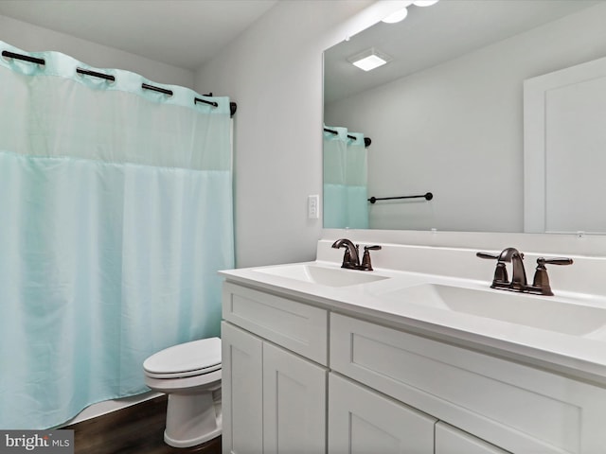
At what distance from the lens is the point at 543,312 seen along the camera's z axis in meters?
0.83

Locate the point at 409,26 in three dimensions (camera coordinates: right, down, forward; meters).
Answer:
(0.43, -0.82, 1.36)

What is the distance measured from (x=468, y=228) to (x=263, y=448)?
103cm

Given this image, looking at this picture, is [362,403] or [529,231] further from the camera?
[529,231]

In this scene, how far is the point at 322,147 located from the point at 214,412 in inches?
57.7

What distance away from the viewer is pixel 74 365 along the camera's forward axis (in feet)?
5.69

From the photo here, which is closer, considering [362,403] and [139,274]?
[362,403]

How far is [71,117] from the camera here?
172 centimetres

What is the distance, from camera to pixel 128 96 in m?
1.89

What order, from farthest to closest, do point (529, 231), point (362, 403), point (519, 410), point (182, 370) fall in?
point (182, 370)
point (529, 231)
point (362, 403)
point (519, 410)

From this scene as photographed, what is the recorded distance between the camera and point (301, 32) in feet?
5.82

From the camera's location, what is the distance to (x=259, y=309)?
1.13 m

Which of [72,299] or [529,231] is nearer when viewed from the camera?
[529,231]

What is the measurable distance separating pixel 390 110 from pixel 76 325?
6.20ft

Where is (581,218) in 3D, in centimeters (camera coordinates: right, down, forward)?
(81, -3, 96)

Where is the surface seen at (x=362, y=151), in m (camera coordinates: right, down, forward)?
(0.28, -0.35, 1.57)

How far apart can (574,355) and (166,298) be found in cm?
196

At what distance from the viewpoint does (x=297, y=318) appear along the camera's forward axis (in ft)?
3.23

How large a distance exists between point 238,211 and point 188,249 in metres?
0.41

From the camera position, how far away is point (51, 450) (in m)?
1.38

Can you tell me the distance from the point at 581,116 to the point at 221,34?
206 cm

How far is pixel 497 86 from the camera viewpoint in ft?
3.71

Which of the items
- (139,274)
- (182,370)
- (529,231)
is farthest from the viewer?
(139,274)
